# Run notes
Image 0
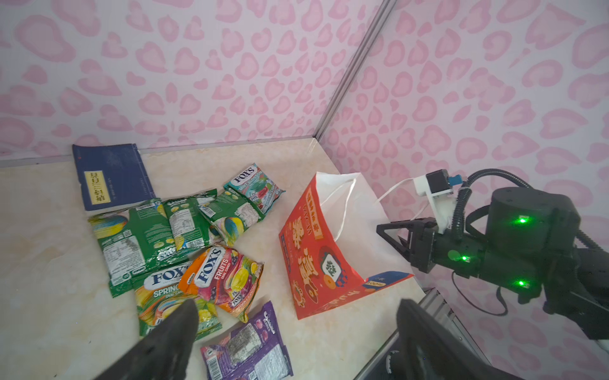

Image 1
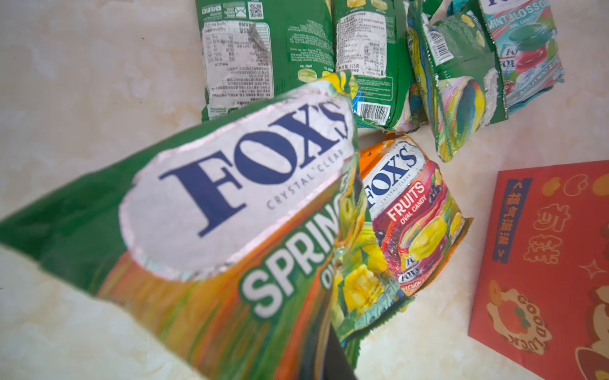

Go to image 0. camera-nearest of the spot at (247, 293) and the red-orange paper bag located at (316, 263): The red-orange paper bag located at (316, 263)
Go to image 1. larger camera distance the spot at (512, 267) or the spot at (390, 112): The spot at (512, 267)
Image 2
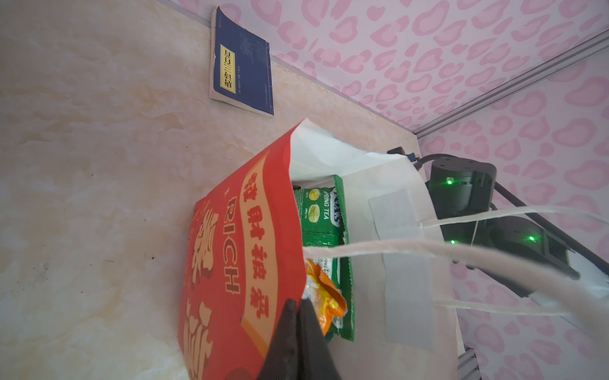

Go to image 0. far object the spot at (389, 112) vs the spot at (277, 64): The spot at (389, 112)
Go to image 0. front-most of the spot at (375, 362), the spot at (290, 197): The spot at (375, 362)
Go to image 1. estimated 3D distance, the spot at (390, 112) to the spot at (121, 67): 0.242m
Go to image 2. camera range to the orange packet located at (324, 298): 0.204m
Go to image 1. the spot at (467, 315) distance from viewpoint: 0.273m
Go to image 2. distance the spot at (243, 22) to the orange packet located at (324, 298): 0.527m
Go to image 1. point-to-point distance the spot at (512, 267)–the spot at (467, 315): 0.080m
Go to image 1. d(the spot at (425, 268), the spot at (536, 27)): 0.302m
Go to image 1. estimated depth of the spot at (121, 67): 0.179m
